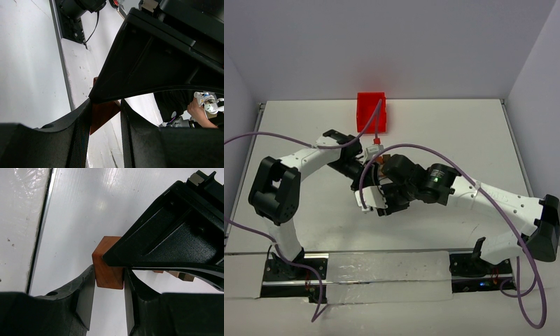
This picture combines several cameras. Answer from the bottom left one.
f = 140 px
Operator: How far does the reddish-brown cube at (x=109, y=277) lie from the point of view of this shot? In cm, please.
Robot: About 13.8 cm
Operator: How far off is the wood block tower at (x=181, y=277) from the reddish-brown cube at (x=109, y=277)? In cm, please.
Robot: About 22.0 cm
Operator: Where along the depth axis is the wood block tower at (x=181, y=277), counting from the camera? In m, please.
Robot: About 0.296 m
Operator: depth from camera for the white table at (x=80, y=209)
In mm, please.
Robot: About 292 mm
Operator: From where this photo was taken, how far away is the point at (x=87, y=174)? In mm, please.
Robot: About 279 mm
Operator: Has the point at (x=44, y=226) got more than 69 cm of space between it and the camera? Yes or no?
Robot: No
